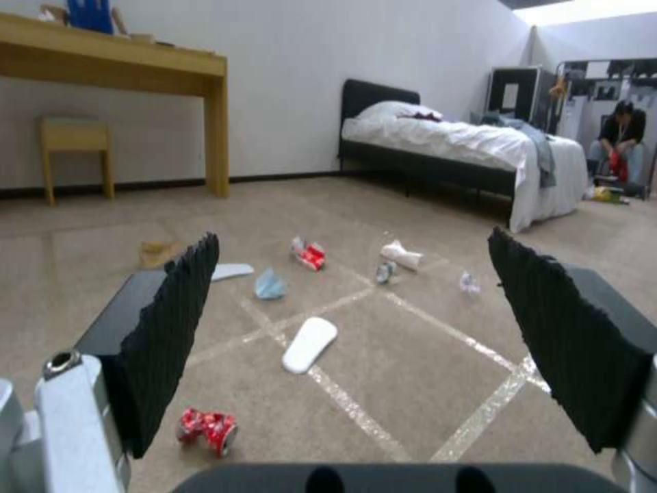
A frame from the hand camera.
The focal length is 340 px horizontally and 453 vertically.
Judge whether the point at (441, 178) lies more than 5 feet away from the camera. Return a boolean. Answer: True
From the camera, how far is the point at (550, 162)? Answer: About 8.3 feet.
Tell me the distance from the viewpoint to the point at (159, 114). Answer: About 8.7 feet.
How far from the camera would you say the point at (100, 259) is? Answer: About 4.9 feet.
